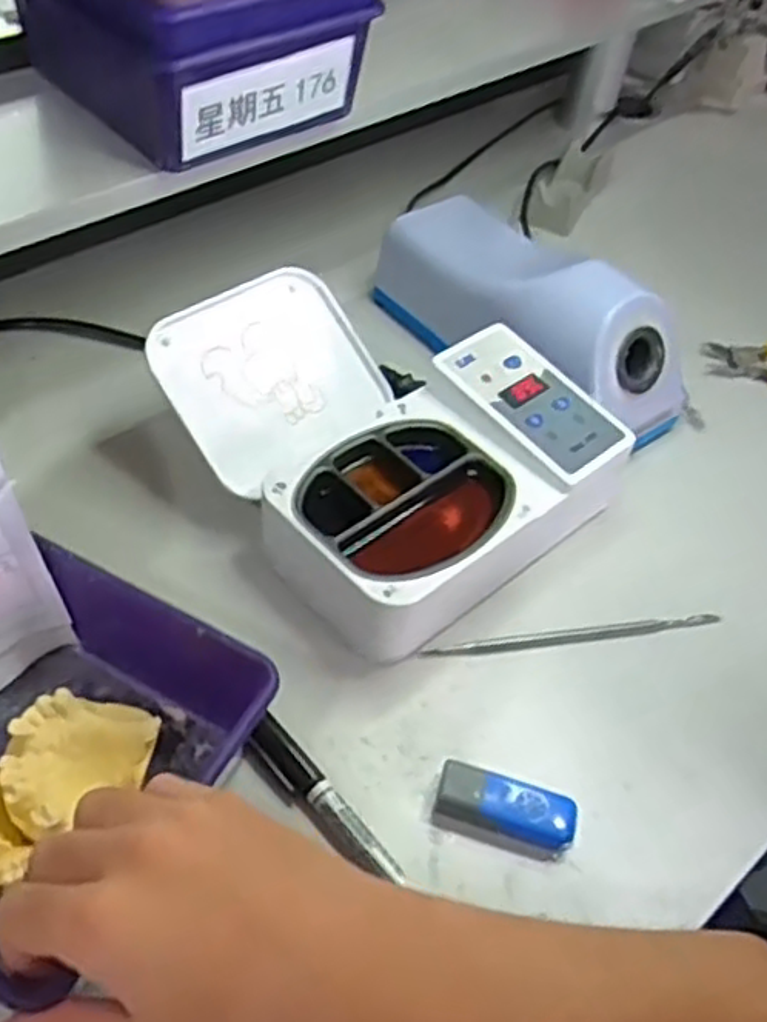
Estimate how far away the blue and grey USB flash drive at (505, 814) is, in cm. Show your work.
Edges: (436, 787), (575, 834)
Physical span ≈ 6.6 cm
Apparent span = sqrt((575 - 436)^2 + (834 - 787)^2) = 147 px
Focal length ≈ 910 px
Depth = focal length * physical span / apparent span = 910 * 6.6 / 147 = 40.9 cm
